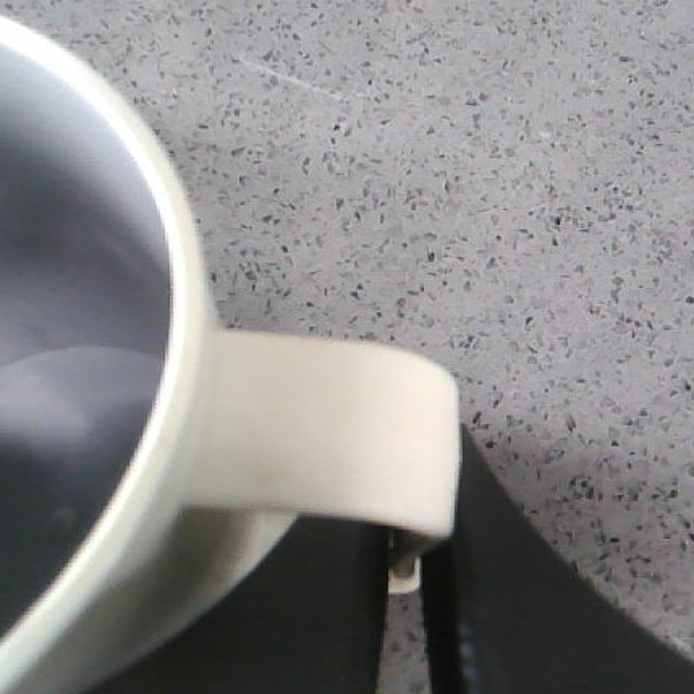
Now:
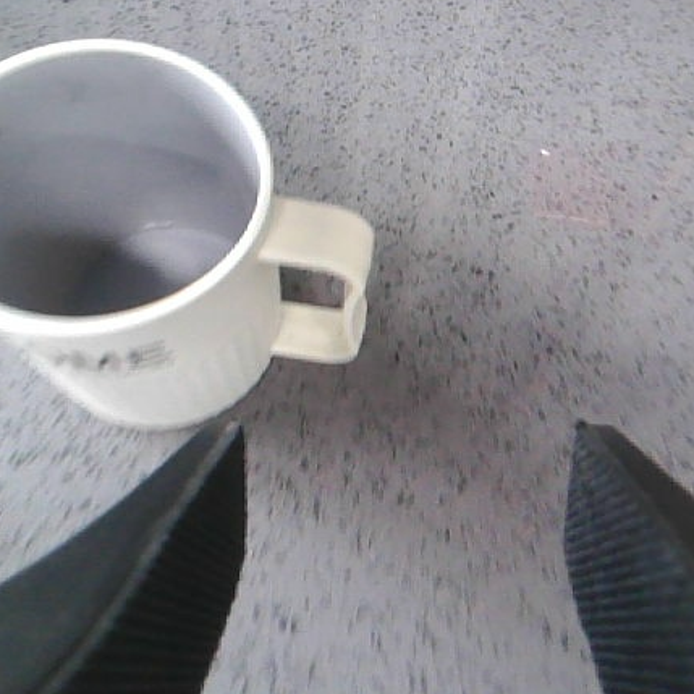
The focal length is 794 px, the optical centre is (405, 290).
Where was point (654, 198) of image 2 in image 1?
out of view
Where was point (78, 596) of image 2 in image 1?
on the gripper
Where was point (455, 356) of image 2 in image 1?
out of view
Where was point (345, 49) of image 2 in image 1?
out of view
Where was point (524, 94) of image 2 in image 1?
out of view
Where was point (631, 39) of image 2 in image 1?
out of view
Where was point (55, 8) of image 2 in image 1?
out of view
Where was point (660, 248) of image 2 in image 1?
out of view
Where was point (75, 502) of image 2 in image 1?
out of view
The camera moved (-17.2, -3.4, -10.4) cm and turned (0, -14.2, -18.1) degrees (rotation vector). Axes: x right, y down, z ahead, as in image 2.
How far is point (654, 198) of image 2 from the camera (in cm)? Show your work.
In image 1: out of view, so can't triangulate
Depth ≈ 32.3 cm
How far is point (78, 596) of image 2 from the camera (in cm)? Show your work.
In image 1: it moves with the camera, so can't triangulate
Depth ≈ 7.0 cm
